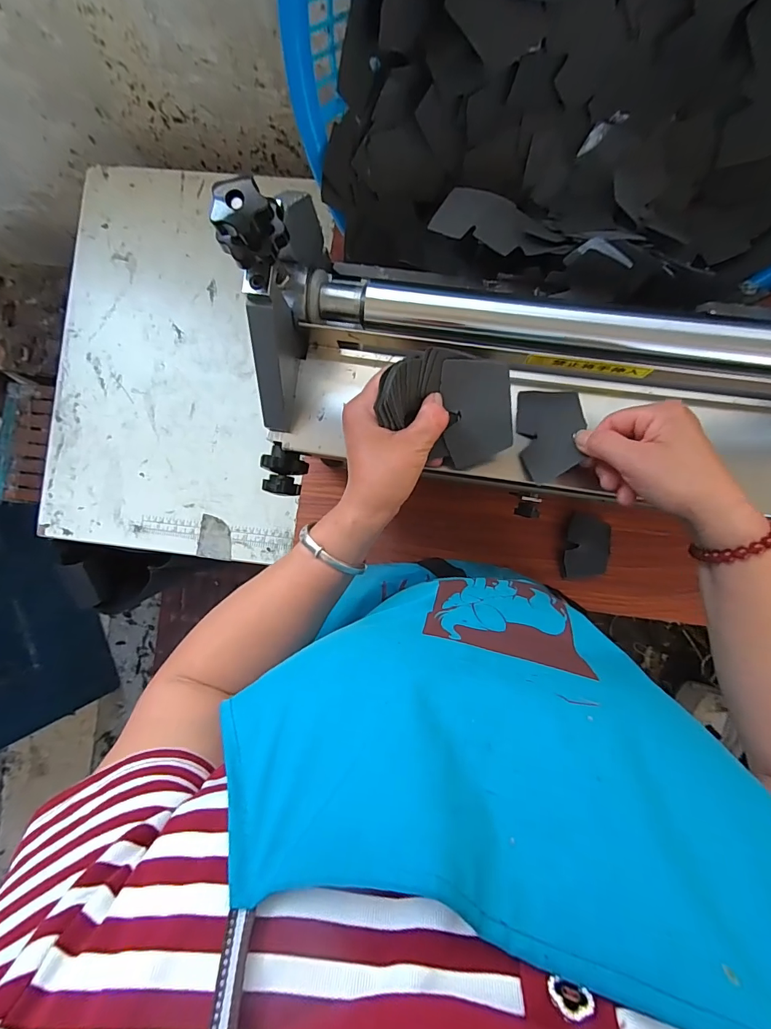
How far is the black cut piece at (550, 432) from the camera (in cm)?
37.4
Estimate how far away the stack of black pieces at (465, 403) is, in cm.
33.1
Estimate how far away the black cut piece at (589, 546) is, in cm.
56.1
